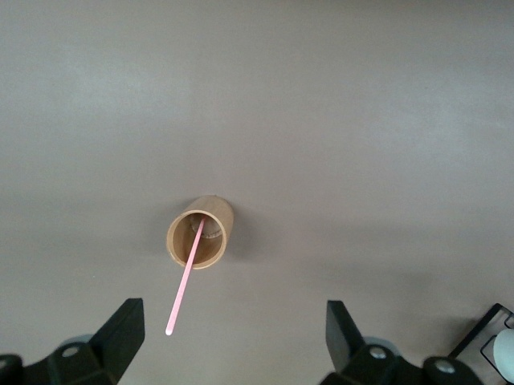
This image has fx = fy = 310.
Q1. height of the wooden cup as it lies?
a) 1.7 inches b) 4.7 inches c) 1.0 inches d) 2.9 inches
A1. b

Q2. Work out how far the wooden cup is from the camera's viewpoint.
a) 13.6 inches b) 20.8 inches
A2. b

